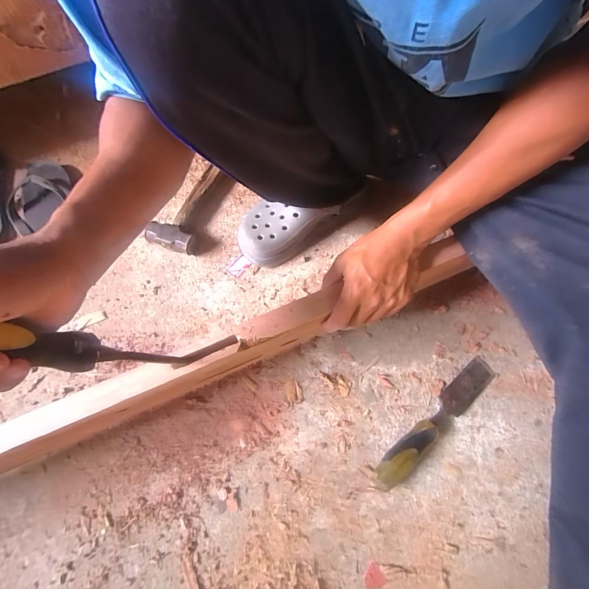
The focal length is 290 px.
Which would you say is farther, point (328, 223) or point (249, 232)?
point (328, 223)

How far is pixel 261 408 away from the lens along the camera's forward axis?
0.44m

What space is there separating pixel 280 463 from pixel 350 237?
39.1 centimetres

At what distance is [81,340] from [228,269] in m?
0.32

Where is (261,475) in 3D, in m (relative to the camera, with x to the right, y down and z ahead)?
(-0.046, 0.256, 0.415)

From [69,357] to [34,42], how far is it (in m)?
0.60

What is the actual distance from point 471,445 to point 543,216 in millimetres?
319

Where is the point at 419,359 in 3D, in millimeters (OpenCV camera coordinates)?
(198, 103, 463)

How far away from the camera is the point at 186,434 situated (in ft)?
1.43

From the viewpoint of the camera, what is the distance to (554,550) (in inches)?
14.42

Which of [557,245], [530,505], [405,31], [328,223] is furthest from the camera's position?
[328,223]

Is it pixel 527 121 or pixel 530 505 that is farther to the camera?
pixel 530 505

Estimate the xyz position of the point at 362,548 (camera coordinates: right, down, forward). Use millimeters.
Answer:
(88, 331, 383)

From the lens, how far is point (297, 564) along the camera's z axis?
0.38m

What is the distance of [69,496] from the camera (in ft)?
1.35

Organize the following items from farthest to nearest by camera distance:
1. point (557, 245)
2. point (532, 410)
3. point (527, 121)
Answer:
point (532, 410)
point (557, 245)
point (527, 121)

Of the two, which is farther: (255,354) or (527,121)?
(255,354)

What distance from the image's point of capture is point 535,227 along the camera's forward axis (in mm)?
299

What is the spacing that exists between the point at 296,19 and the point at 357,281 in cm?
22.6

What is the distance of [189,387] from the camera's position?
0.39m

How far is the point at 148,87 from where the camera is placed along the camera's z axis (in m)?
0.20

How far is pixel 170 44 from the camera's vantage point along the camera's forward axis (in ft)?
0.54

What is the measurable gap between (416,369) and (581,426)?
0.19 m
